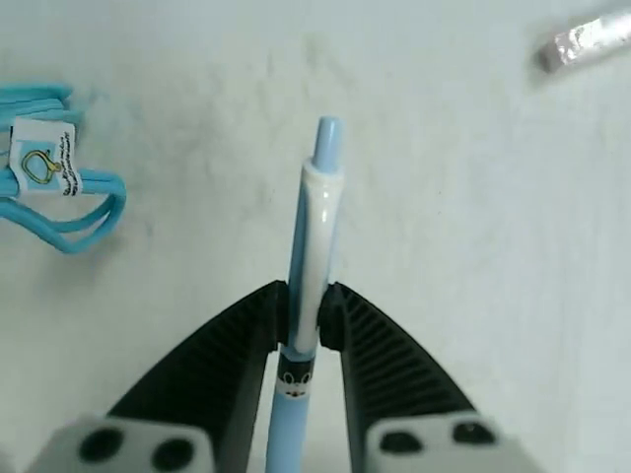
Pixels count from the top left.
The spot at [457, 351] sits 25.2 cm from the camera.
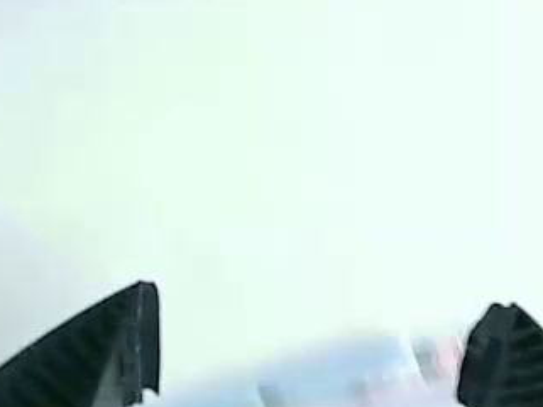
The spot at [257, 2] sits 43.4 cm from the camera.
